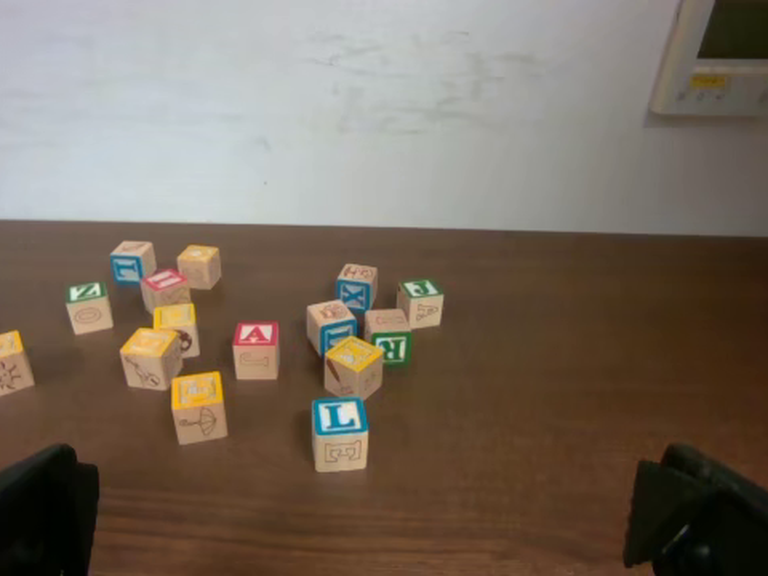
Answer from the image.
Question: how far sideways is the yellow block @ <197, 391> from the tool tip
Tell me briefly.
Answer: My estimate is 3 inches to the left.

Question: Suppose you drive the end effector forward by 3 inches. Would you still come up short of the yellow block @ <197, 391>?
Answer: Yes

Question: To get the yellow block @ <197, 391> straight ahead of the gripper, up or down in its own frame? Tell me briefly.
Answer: It's down in the gripper's frame.

